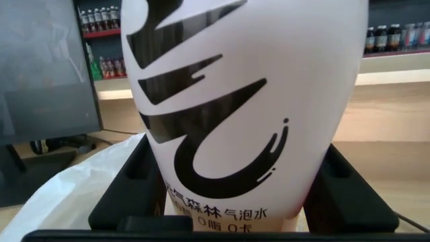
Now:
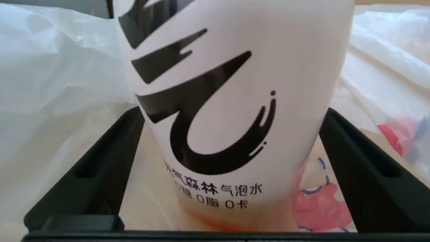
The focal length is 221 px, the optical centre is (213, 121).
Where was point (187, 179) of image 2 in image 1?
moved
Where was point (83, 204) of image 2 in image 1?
on the gripper
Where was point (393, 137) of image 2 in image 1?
hidden
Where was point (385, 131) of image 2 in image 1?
hidden
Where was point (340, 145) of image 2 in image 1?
on the gripper
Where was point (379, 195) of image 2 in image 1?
on the gripper
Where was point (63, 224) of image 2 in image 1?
on the gripper
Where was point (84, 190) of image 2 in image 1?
on the gripper
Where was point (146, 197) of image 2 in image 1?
hidden
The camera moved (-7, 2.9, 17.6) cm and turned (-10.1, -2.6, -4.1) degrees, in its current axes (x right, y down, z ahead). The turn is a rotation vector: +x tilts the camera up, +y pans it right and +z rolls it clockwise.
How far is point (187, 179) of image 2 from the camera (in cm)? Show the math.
Match in image 1: it moved, so can't triangulate
Depth ≈ 6.9 cm
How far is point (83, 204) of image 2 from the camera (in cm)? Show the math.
Match in image 1: it moves with the camera, so can't triangulate
Depth ≈ 6.5 cm
